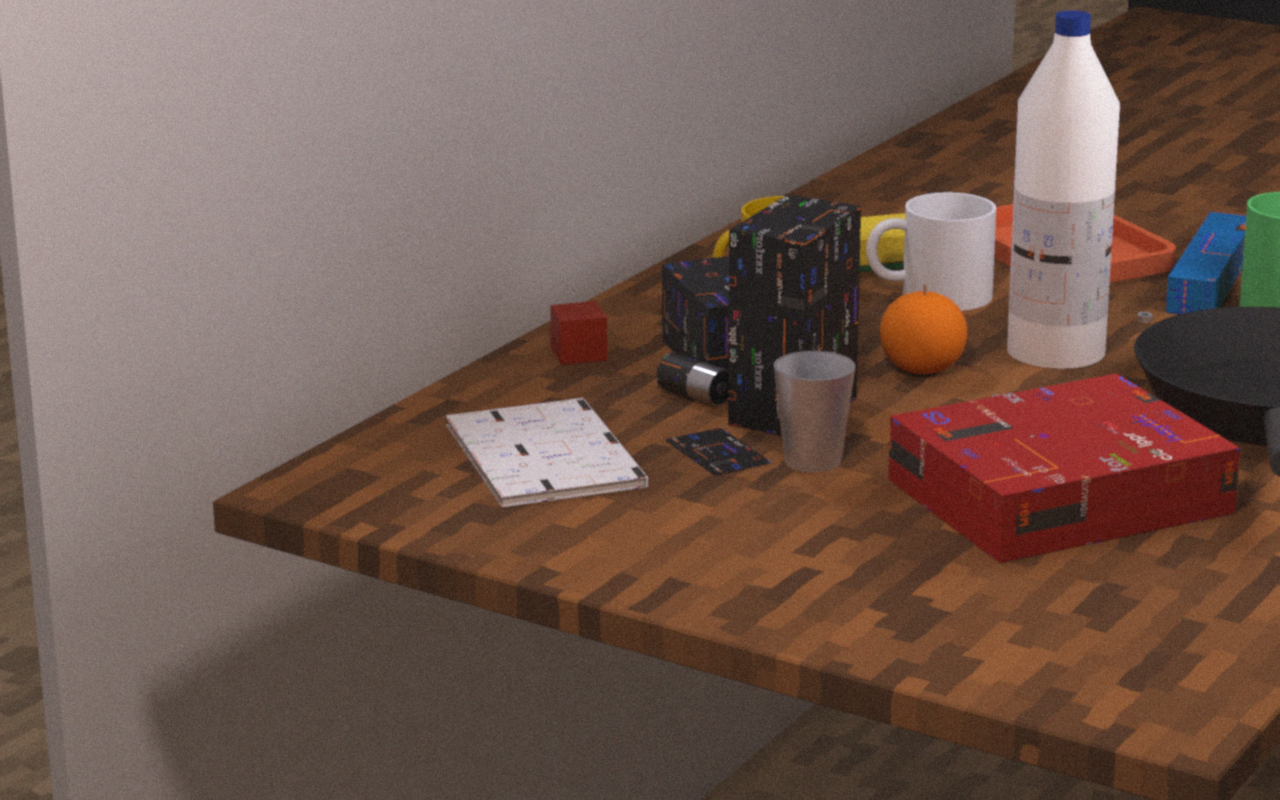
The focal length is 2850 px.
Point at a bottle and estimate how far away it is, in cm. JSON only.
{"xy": [1063, 204], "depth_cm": 248.0}
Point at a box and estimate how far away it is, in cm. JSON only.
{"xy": [789, 298], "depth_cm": 234.7}
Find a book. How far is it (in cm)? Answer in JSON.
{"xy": [545, 452], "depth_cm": 234.6}
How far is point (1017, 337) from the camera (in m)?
2.550
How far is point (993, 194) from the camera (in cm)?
300.0
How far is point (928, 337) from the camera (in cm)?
248.5
